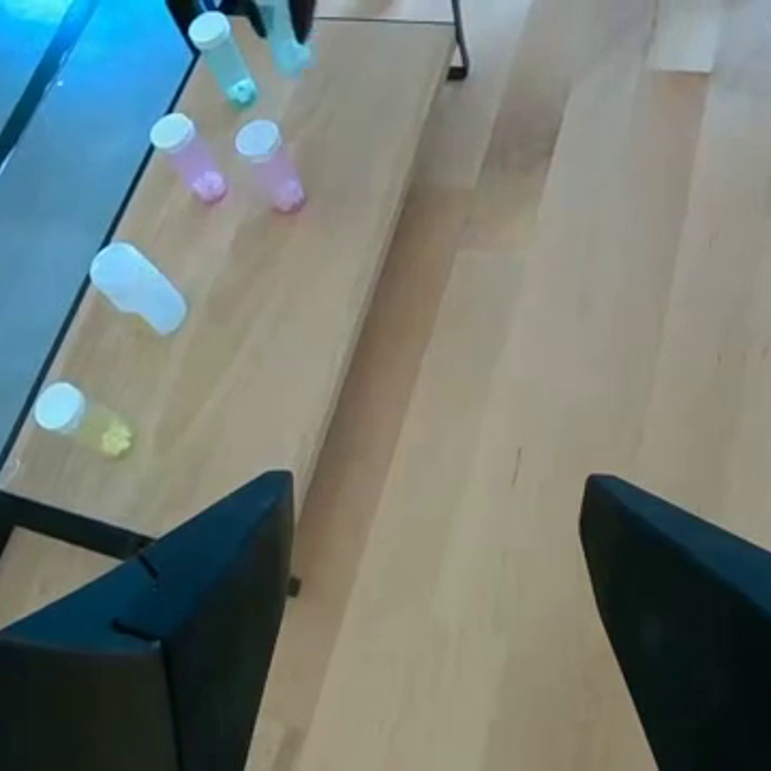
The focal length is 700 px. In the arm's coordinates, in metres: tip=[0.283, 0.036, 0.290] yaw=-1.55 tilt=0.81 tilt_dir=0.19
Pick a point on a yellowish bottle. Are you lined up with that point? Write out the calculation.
Yellowish bottle: at (67, 416)
Where the gripper would land if it went straight down: (498, 663)
Error right in the picture ≈ -0.215 m
Error up in the picture ≈ 0.117 m
Picture right, in the arm's axes = (cos(yaw), sin(yaw)) = (cos(-1.55), sin(-1.55)) = (0.021, -1.000)
Picture up, in the arm's axes = (-sin(yaw), cos(yaw)) = (1.000, 0.021)
Move = error right * picture right + error up * picture up = -0.215 * (0.021, -1.000) + 0.117 * (1.000, 0.021) = (0.112, 0.217) m
Target = tip + move = (0.283, 0.036) + (0.112, 0.217) = (0.395, 0.253) m
Distance to move = sqrt(0.112^2 + 0.217^2) = 0.244 m
Lined up (within 0.02 m)? 0.244 >= 0.02, so no
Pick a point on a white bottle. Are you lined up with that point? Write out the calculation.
White bottle: at (129, 281)
Where the gripper would land if it went straight down: (498, 663)
Error right in the picture ≈ -0.192 m
Error up in the picture ≈ 0.200 m
Picture right, in the arm's axes = (cos(yaw), sin(yaw)) = (cos(-1.55), sin(-1.55)) = (0.021, -1.000)
Picture up, in the arm's axes = (-sin(yaw), cos(yaw)) = (1.000, 0.021)
Move = error right * picture right + error up * picture up = -0.192 * (0.021, -1.000) + 0.200 * (1.000, 0.021) = (0.196, 0.196) m
Target = tip + move = (0.283, 0.036) + (0.196, 0.196) = (0.479, 0.232) m
Distance to move = sqrt(0.196^2 + 0.196^2) = 0.277 m
Lined up (within 0.02 m)? 0.277 >= 0.02, so no
